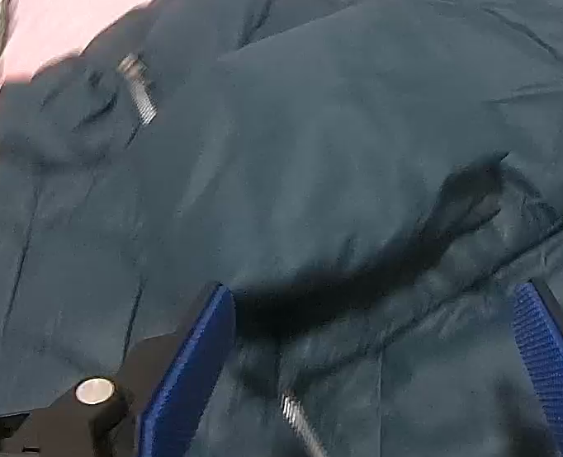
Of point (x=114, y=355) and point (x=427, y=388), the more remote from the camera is point (x=114, y=355).
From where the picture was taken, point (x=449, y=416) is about 18.6 cm away.
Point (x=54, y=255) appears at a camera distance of 29.9 cm.
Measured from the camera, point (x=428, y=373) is 19.9 cm away.
